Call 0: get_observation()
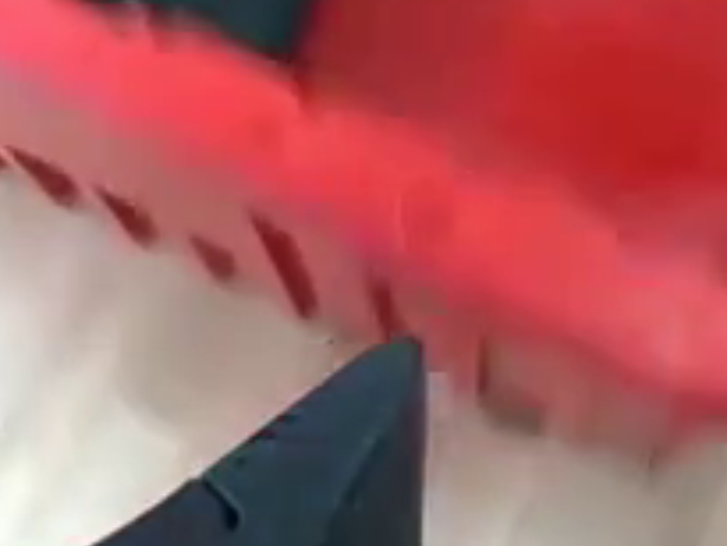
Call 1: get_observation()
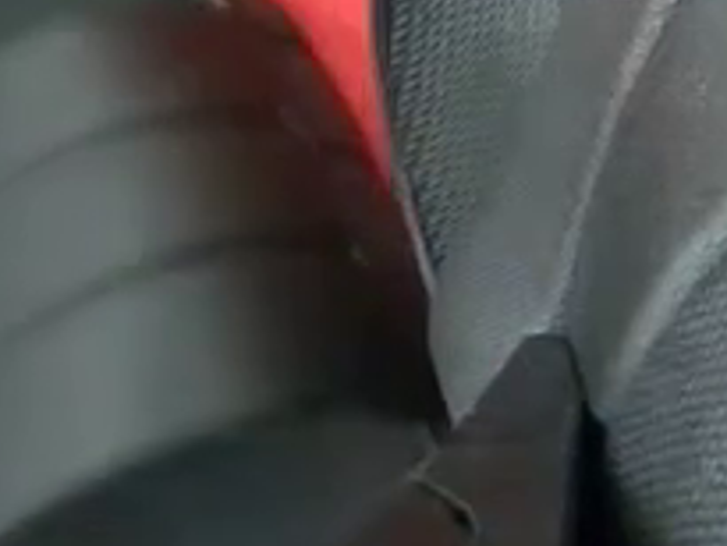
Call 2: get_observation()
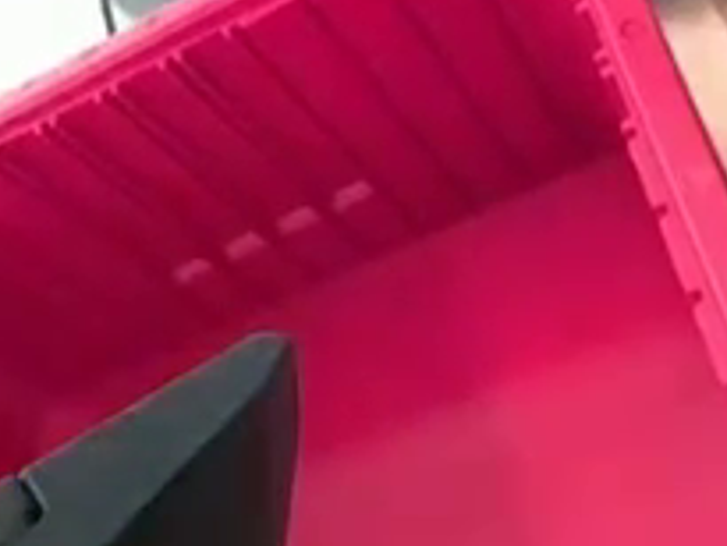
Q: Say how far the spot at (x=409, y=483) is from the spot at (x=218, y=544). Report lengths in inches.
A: approximately 19.2 inches
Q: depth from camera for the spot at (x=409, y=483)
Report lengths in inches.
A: approximately 22.2 inches
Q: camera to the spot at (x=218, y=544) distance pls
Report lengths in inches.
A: approximately 3.3 inches
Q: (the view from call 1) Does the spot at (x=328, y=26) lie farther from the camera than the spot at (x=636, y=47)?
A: yes
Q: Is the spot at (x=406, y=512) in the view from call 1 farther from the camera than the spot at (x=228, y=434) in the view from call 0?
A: no
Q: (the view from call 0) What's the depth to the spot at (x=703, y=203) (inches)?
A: approximately 15.7 inches
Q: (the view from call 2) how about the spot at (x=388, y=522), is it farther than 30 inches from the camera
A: no
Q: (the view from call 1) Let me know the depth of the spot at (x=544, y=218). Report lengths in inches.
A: approximately 4.4 inches
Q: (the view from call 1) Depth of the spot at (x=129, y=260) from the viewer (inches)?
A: approximately 6.8 inches
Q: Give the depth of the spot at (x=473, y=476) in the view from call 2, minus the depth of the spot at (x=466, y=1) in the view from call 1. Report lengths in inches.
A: 16.7 inches
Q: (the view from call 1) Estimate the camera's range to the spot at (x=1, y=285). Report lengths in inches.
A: approximately 7.2 inches
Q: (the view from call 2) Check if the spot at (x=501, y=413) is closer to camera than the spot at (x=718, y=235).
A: no
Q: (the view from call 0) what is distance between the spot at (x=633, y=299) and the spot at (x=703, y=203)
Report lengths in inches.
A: approximately 8.8 inches
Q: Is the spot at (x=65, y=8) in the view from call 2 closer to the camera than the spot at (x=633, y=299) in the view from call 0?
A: no
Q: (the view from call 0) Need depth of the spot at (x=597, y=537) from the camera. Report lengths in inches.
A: approximately 14.6 inches
